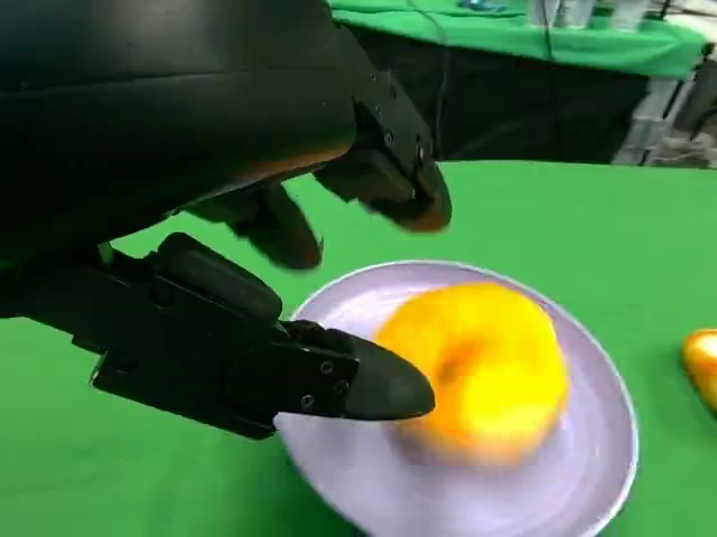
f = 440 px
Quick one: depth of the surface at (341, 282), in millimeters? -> 295
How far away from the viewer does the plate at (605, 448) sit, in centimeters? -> 23.0
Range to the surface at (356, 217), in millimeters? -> 408
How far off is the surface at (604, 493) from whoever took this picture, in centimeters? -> 20.7
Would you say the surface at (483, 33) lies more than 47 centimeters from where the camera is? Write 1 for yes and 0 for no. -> 1
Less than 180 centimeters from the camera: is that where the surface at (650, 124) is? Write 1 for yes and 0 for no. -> 1
